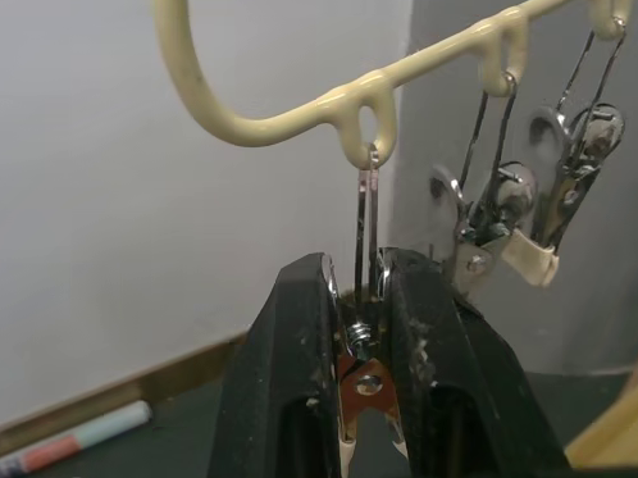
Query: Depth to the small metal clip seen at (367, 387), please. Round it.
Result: I'd estimate 10cm.
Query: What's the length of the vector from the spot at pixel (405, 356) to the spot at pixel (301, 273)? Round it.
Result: Roughly 3cm in a straight line.
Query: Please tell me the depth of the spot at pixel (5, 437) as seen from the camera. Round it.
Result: It's 90cm away.
